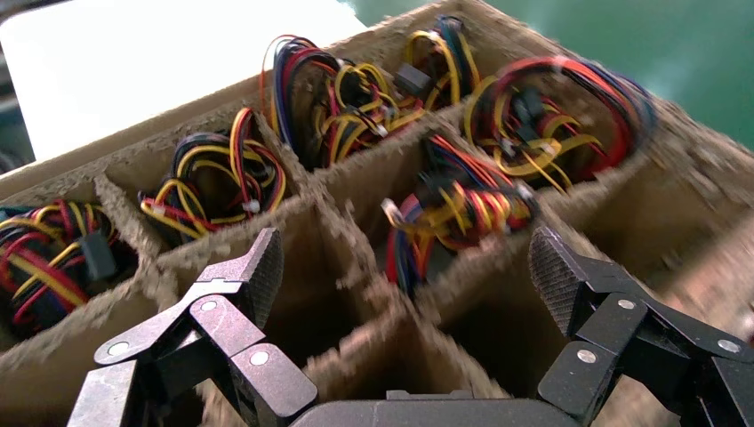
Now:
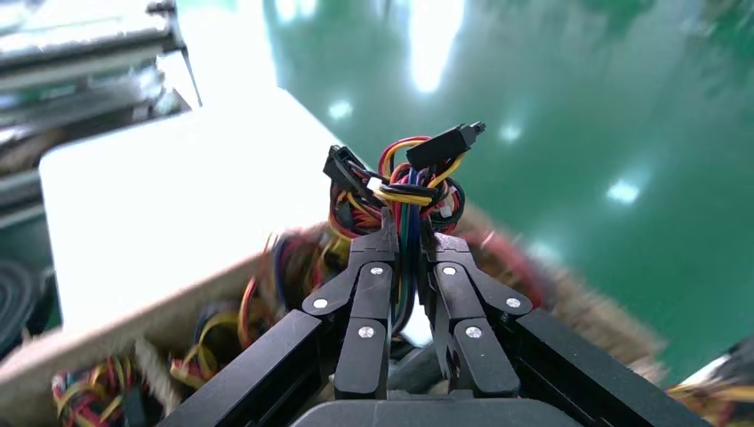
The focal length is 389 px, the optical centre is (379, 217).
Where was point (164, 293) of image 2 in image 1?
[130, 119]
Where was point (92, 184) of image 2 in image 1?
[65, 50]
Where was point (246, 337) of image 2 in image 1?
[241, 179]
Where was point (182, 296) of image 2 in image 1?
[154, 124]
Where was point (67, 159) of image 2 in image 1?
[33, 21]
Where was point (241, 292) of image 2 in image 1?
[233, 125]
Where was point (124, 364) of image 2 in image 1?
[83, 205]
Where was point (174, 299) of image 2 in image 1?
[143, 127]
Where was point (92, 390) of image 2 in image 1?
[35, 227]
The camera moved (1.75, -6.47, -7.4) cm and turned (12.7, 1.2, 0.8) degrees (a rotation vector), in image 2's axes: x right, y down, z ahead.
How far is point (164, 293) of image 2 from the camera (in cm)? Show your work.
In image 1: (130, 119)
Lens distortion: small
Corrected for the turn = (130, 119) rotated by (-12.7, -1.2, -0.8) degrees = (125, 210)
Shift in y = 210 - 293 = -83 px
Pixels from centre = 210 - 217 = -7 px
Depth = (focal length * move down - pixels from centre * move ahead) / shift = (389 * (-6.47) - (-7) * (-7.4)) / (-83) = (-2516.83 - 51.8) / (-83) = -2568.63 / (-83) = 30.9 cm
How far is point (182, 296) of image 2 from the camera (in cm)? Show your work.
In image 1: (154, 124)
Lens distortion: small
Corrected for the turn = (154, 124) rotated by (-12.7, -1.2, -0.8) degrees = (149, 214)
Shift in y = 214 - 296 = -82 px
Pixels from centre = 214 - 217 = -3 px
Depth = (focal length * move down - pixels from centre * move ahead) / shift = (389 * (-6.47) - (-3) * (-7.4)) / (-82) = (-2516.83 - 22.2) / (-82) = -2539.03 / (-82) = 31.0 cm
